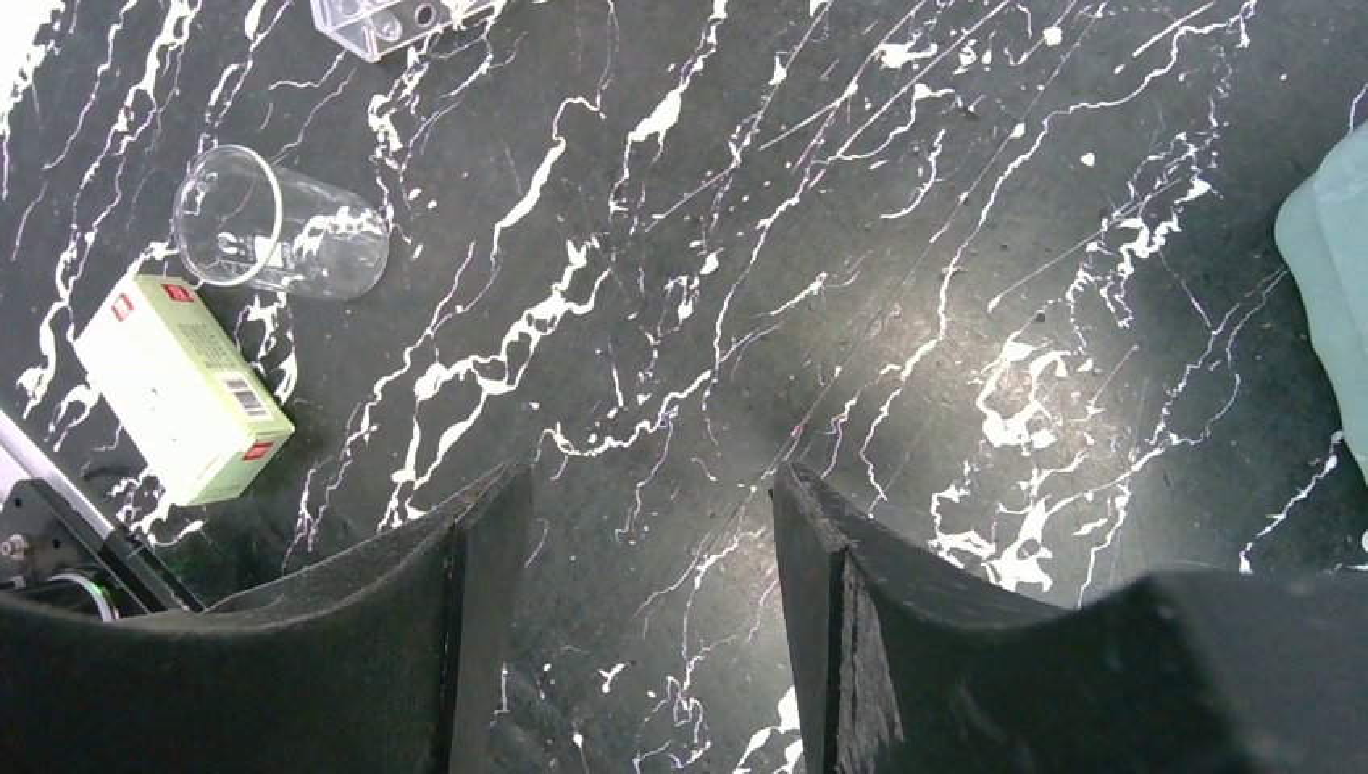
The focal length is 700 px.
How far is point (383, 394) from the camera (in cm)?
34.5
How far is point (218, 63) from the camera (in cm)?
37.7
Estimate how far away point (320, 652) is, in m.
0.061
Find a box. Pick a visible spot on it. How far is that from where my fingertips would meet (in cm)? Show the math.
Where the fingertips would meet: at (648, 477), depth ≈ 14.9 cm
Box: at (207, 426), depth ≈ 33.5 cm
Forward = object depth − fingertip depth = 33.5 − 14.9 = 18.6 cm
Right of the fingertips ≈ -22.3 cm
Down from the fingertips ≈ -0.2 cm
Straight-line distance = √(forward² + right² + down²) = √(18.6² + (-22.3)² + (-0.2)²) = 29.0 cm
